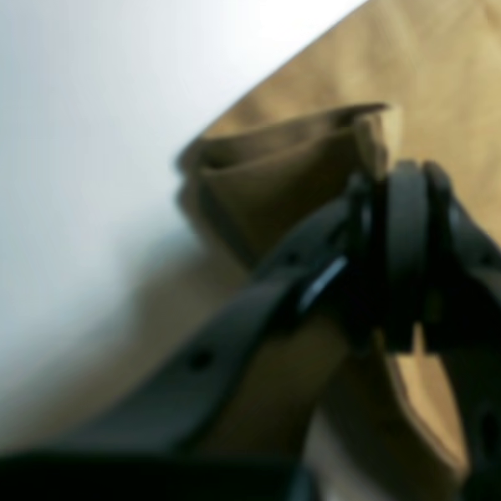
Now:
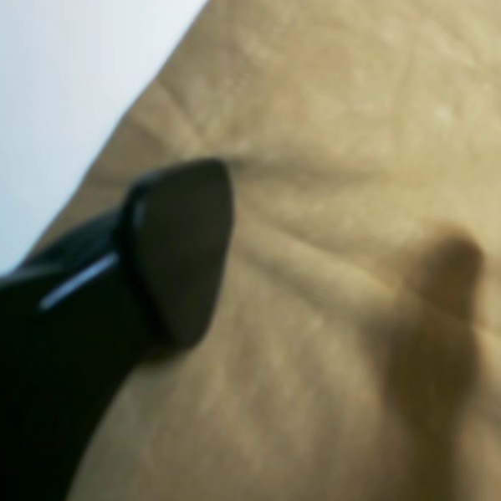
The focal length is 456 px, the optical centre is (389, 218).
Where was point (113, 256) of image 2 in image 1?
on the gripper
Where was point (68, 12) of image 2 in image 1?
out of view
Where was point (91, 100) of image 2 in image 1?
out of view
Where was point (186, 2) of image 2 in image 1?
out of view
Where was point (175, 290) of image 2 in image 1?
on the gripper
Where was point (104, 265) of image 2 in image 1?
on the gripper
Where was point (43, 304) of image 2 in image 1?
on the gripper
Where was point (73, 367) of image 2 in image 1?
on the gripper
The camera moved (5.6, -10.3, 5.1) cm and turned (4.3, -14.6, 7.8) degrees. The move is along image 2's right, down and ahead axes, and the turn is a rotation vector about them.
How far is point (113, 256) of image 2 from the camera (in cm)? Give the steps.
Same point in image 1: it moves with the camera, so can't triangulate
Depth ≈ 6.8 cm
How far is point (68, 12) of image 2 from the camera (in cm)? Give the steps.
Same point in image 1: out of view, so can't triangulate
Depth ≈ 11.1 cm
